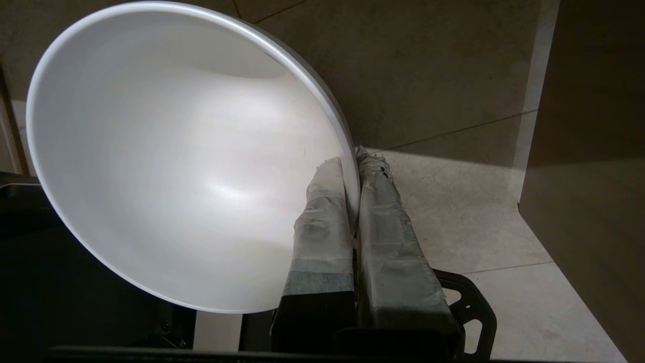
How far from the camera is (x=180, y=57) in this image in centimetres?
12.4

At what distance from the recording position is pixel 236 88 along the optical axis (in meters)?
0.140

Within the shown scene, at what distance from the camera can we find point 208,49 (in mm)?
122

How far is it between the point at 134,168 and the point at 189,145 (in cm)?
2.5

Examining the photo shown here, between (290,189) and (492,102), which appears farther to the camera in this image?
(492,102)

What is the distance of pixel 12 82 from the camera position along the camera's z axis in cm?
87.8

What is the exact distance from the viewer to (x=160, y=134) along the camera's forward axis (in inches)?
5.78

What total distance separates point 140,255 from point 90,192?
0.033 m

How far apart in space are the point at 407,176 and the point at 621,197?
0.394m

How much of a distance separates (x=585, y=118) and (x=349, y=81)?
407 mm

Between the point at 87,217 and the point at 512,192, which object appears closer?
the point at 87,217

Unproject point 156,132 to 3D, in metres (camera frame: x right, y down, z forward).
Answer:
(-0.076, -0.022, 0.146)

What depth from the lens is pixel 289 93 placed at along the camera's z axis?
0.442 feet

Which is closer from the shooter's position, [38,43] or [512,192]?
[512,192]

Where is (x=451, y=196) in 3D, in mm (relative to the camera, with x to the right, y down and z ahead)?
(273, 30, 704)

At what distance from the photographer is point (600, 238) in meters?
0.375

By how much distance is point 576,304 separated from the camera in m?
0.719

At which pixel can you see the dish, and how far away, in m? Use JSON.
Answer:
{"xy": [171, 166], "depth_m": 0.153}
